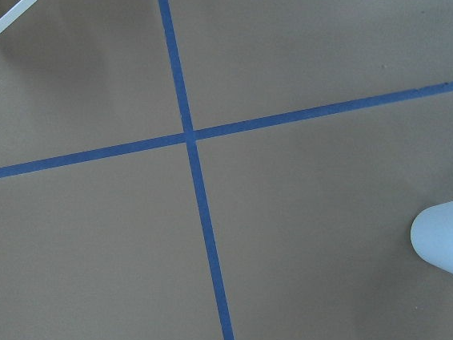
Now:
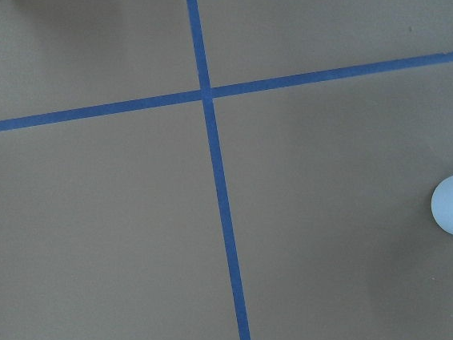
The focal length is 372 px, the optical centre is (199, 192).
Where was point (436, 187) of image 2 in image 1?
[415, 218]
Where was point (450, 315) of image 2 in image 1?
out of view
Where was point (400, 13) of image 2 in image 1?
[372, 52]
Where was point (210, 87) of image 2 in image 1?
[193, 130]
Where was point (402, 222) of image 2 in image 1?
[383, 253]
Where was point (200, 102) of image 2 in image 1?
[184, 144]
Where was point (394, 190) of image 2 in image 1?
[374, 222]
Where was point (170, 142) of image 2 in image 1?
[156, 184]
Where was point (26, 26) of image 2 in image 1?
[15, 77]
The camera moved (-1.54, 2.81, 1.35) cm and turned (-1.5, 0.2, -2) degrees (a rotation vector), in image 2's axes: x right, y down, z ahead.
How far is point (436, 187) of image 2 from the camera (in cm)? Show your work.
Match in image 1: (415, 218)
Lens distortion: small
Corrected for the turn = (415, 218) rotated by (1.5, -0.2, 2) degrees = (412, 216)
Shift in y = 216 - 187 = 29 px
Pixels from centre = 216 - 192 = 24 px
Depth = (focal length × move down - pixels from centre × move ahead) / shift = (372 × 2.81 - 24 × 1.35) / 29 = (1045.32 - 32.4) / 29 = 1012.92 / 29 = 34.9 cm
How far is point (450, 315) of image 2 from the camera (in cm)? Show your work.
Match in image 1: out of view, so can't triangulate
Depth ≈ 35.4 cm
